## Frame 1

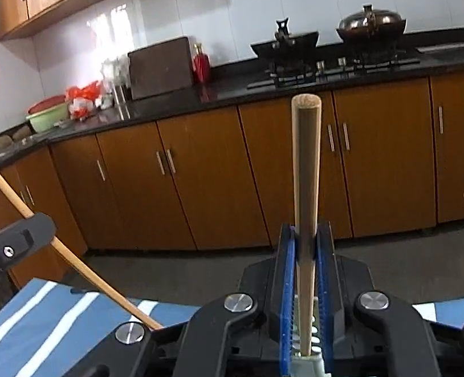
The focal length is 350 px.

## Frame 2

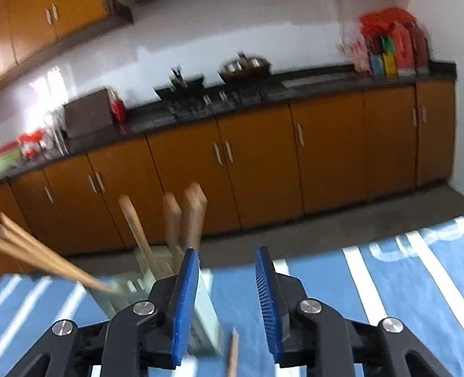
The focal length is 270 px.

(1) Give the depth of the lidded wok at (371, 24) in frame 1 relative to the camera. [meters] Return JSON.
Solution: {"answer_m": 1.25}
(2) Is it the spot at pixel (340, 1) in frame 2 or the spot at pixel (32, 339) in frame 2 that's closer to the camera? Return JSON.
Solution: {"answer": "spot at pixel (32, 339) in frame 2"}
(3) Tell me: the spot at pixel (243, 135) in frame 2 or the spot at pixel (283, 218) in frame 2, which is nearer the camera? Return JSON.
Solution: {"answer": "spot at pixel (243, 135) in frame 2"}
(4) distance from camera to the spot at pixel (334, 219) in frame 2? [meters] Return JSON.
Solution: {"answer_m": 1.56}
